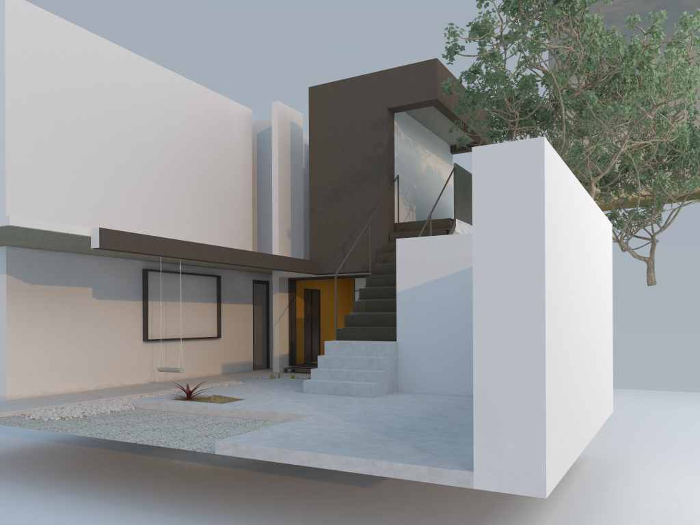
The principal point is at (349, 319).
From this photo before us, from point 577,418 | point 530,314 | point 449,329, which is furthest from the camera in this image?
point 449,329

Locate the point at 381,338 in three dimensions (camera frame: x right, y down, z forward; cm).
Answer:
(48, 29, 918)

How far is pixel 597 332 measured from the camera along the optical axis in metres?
6.25

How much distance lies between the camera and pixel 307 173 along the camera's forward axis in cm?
1538

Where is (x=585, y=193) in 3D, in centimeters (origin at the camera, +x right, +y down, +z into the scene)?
(217, -116, 555)

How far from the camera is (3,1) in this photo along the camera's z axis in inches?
337

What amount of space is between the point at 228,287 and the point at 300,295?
5.58 feet

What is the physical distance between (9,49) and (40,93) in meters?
0.68

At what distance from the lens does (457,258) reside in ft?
27.6

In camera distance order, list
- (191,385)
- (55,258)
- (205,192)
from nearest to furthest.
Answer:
(55,258)
(191,385)
(205,192)

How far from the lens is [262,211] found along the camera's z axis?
1411 cm

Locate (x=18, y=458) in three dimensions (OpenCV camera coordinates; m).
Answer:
(-4.38, 1.84, 7.99)

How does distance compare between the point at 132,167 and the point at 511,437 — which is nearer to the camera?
the point at 511,437

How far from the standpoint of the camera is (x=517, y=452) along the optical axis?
4.02 meters

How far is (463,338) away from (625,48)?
470cm

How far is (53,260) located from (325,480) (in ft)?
18.2

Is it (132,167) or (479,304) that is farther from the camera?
(132,167)

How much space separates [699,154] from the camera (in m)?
14.5

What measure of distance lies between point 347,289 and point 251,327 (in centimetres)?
317

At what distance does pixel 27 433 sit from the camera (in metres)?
9.74

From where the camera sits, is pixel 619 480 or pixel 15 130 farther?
pixel 15 130

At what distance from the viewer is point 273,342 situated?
12.9m

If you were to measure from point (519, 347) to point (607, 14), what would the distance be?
831 inches
